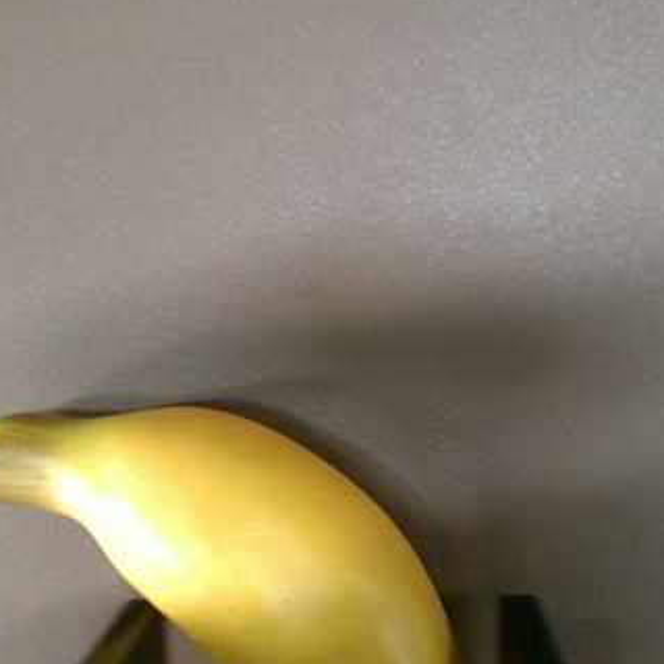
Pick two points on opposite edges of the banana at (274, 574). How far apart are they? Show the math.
Real size ~ 3.7 cm
Endpoints: (202, 648), (358, 490)
Size in pixels = sqrt((358 - 202)**2 + (648 - 490)**2) = 222 px
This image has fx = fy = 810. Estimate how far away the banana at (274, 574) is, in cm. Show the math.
Distance = focal length * real size / size in pixels = 810 * 3.7 / 222 = 13.5 cm
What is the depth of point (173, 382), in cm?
15.9
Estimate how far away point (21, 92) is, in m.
0.156
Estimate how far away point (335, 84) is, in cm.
15.1
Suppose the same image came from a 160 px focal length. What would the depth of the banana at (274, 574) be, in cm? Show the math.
Distance = focal length * real size / size in pixels = 160 * 3.7 / 222 = 2.7 cm
